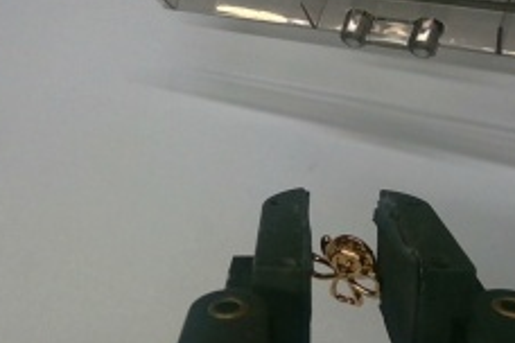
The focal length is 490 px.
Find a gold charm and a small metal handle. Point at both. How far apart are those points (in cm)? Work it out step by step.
Gold charm: at (348, 258), depth ≈ 10.6 cm
Small metal handle: at (385, 32), depth ≈ 17.2 cm
Gap in the image plane ≈ 7.4 cm
Depth gap = 17.2 − 10.6 = 6.6 cm
Straight-line distance = √(gap in the image plane² + depth gap²) = √(7.4² + 6.6²) = 9.9 cm
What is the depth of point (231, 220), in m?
0.219
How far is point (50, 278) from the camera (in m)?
0.240
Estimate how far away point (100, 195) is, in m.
0.246
